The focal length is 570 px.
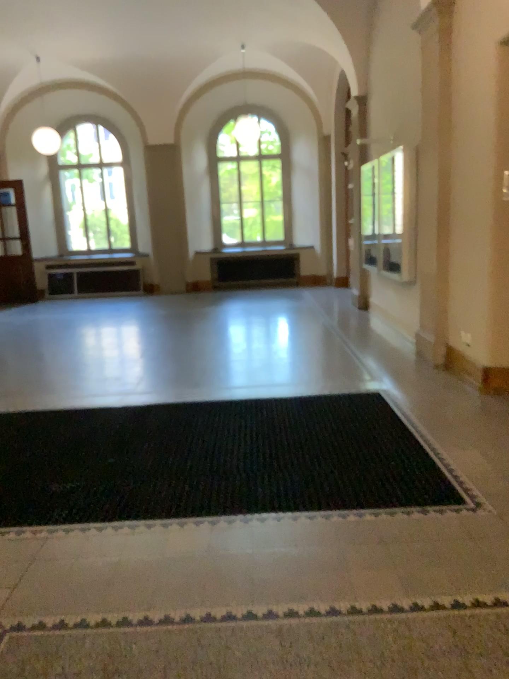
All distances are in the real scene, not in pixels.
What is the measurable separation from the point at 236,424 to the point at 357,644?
2.40 metres

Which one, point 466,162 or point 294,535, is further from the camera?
point 466,162

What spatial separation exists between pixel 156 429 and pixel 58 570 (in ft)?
5.81

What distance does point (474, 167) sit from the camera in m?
4.57

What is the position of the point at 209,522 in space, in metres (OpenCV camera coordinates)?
(-0.22, 0.95, 2.85)

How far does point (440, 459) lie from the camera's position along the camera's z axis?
3.43 metres

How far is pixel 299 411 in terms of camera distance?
4520mm

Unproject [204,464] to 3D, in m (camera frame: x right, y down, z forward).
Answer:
(-0.31, 0.82, 3.57)

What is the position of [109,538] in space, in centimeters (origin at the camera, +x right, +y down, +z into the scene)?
(-69, 99, 274)

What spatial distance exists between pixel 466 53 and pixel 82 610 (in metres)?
4.82

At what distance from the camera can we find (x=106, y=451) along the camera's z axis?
3859 mm

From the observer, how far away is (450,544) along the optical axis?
2.57m

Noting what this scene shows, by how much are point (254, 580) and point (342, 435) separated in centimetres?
173

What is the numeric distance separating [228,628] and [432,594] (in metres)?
0.80

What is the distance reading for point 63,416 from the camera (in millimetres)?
4590

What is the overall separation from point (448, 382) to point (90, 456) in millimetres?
3033

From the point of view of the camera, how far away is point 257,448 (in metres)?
3.79

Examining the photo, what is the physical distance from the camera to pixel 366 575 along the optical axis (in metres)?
2.35

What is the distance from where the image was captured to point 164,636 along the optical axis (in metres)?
2.06
